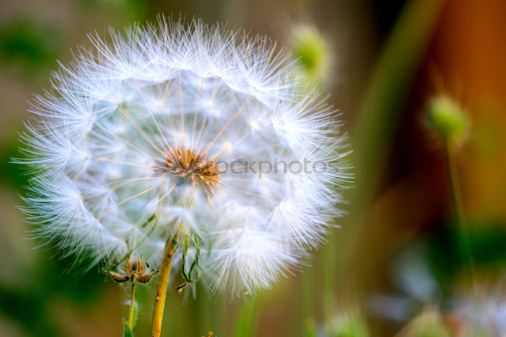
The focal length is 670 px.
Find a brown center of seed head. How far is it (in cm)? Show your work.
Position in the image: (192, 167)
Endpoints: (165, 154), (219, 181)
Size in pixels = sqrt((219 - 165)**2 + (181 - 154)**2) = 60 px
Real size ~ 1.1 cm
Depth = focal length * real size / size in pixels = 670 * 1.1 / 60 = 12.3 cm
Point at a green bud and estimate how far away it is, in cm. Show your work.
Position in the image: (311, 52)
Endpoints: (299, 25), (324, 83)
Size in pixels = sqrt((324 - 299)**2 + (83 - 25)**2) = 63 px
Real size ~ 1.4 cm
Depth = focal length * real size / size in pixels = 670 * 1.4 / 63 = 14.9 cm
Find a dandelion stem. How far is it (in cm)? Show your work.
Position in the image: (459, 212)
Endpoints: (447, 144), (472, 283)
Size in pixels = sqrt((472 - 447)**2 + (283 - 144)**2) = 141 px
Real size ~ 2.8 cm
Depth = focal length * real size / size in pixels = 670 * 2.8 / 141 = 13.3 cm
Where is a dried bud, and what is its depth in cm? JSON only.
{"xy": [132, 271], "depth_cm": 10.1}
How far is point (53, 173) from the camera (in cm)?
11.5
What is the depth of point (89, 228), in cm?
11.5
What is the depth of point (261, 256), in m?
0.113
